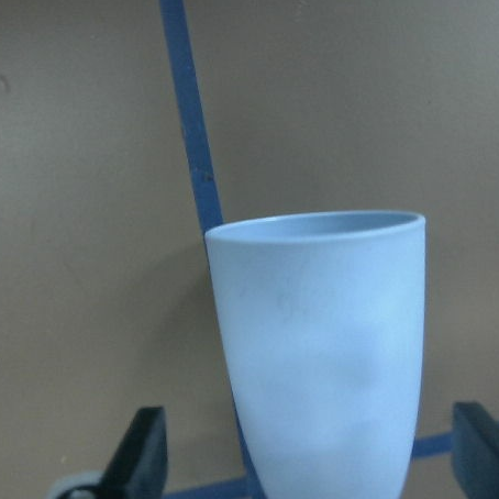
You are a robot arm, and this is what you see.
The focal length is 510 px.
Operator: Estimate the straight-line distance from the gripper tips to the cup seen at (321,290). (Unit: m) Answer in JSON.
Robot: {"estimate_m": 0.043}
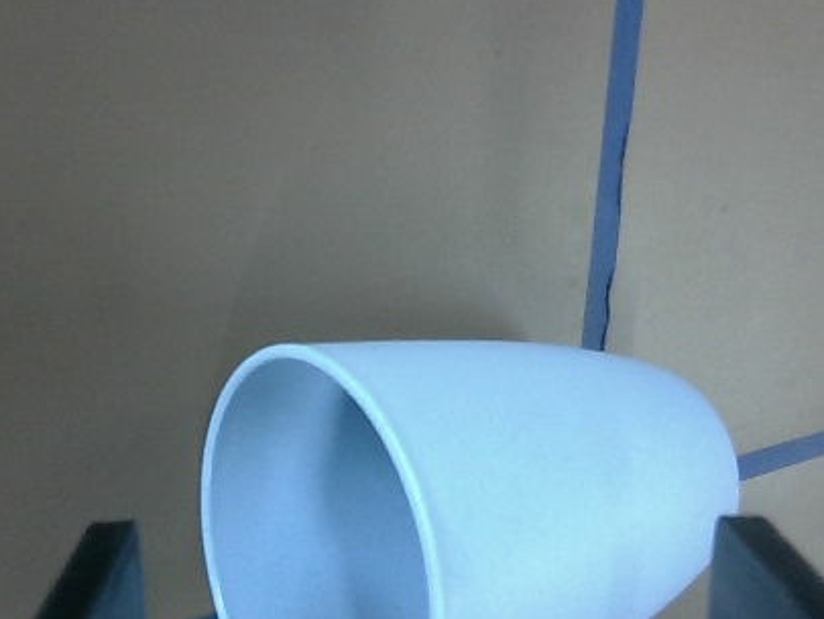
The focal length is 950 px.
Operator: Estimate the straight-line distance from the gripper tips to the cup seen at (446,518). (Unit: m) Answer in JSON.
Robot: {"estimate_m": 0.011}
